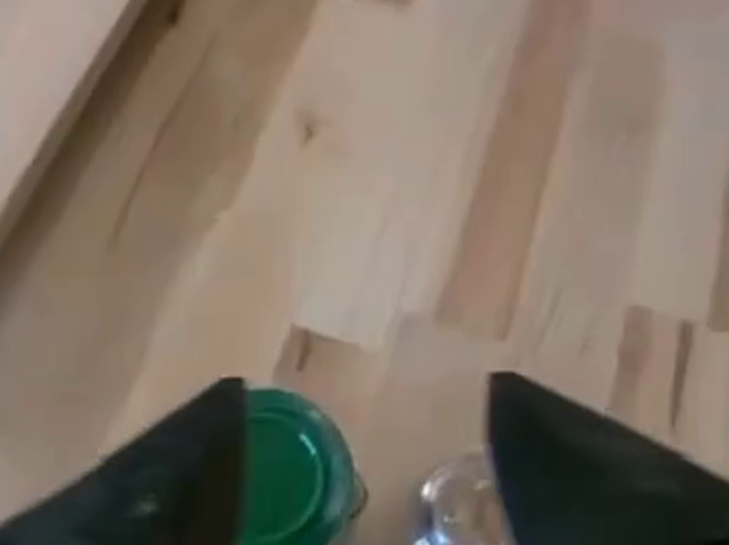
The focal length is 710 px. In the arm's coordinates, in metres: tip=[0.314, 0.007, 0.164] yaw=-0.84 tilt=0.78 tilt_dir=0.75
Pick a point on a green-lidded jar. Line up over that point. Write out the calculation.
Green-lidded jar: at (302, 485)
Going straight down, the gripper lands at: (342, 481)
Error right in the picture ≈ -0.009 m
Error up in the picture ≈ -0.001 m
Picture right, in the arm's axes = (cos(yaw), sin(yaw)) = (cos(-0.84), sin(-0.84)) = (0.667, -0.745)
Picture up, in the arm's axes = (-sin(yaw), cos(yaw)) = (0.745, 0.667)
Move = error right × picture right + error up × picture up = -0.009 × (0.667, -0.745) + (-0.001) × (0.745, 0.667) = (-0.007, 0.006) m
Goal = tip + move = (0.314, 0.007) + (-0.007, 0.006) = (0.307, 0.013) m
Distance to move = √((-0.007)² + 0.006²) = 0.009 m
Lined up before the move (within 0.02 m)? 0.009 < 0.02, so yes
